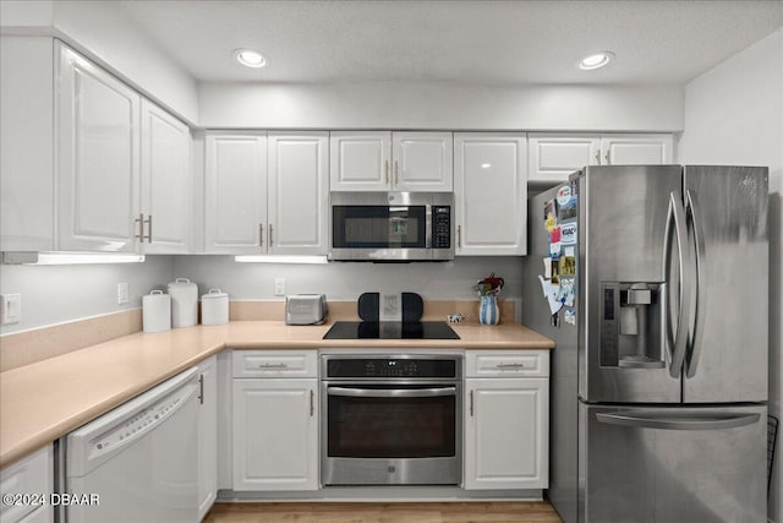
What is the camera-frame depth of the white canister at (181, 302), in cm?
259.2
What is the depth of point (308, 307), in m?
2.654
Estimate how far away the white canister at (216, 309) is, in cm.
268.0
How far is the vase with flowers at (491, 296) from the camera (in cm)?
274.2
